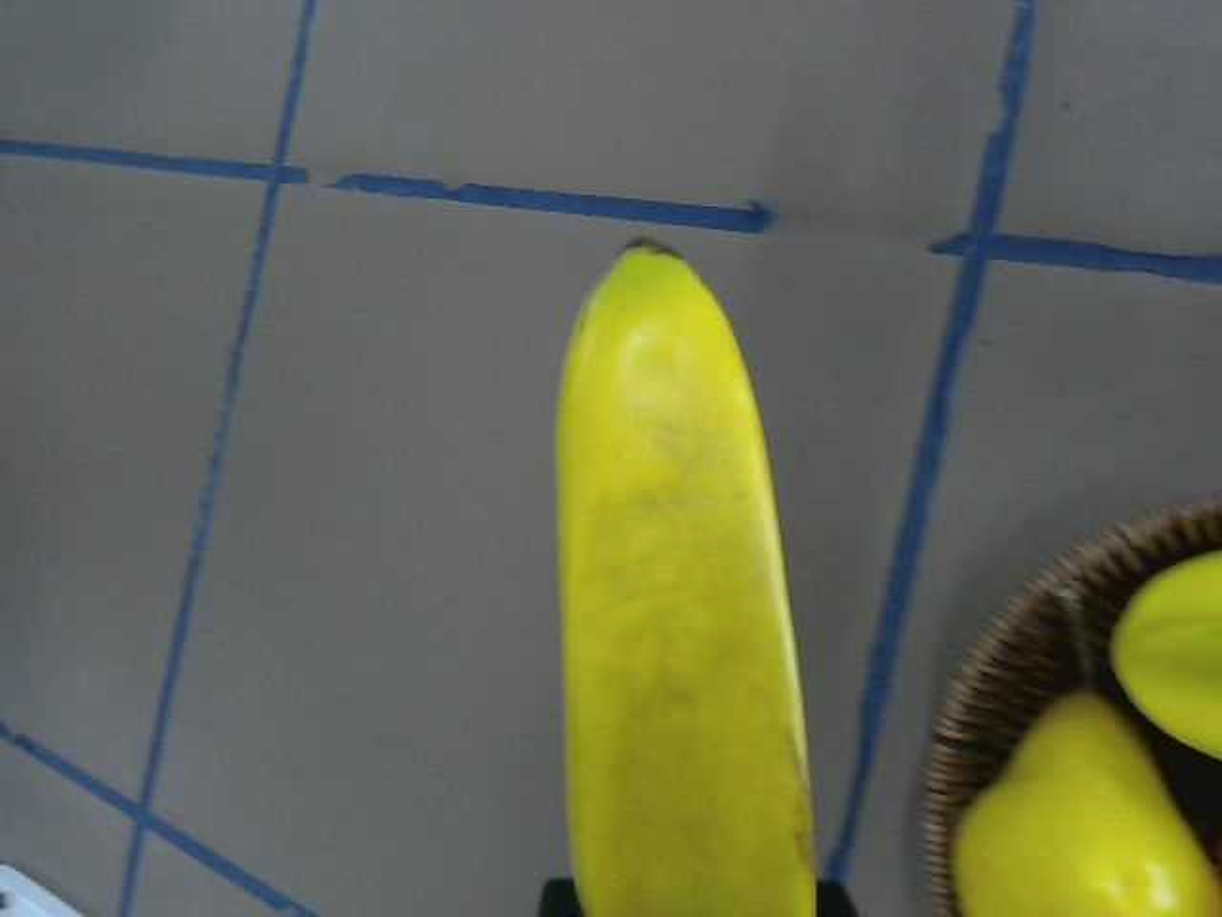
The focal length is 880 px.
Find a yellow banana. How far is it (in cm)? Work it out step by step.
Pixel: (684, 726)
Edges: (561, 586), (783, 577)
Apparent span = sqrt((783 - 561)^2 + (586 - 577)^2) = 222 px
True span: about 3.4 cm
Depth = focal length * true span / apparent span = 880 * 3.4 / 222 = 13.5 cm
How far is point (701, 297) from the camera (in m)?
0.146
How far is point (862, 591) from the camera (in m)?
0.364
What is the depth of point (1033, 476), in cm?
33.9
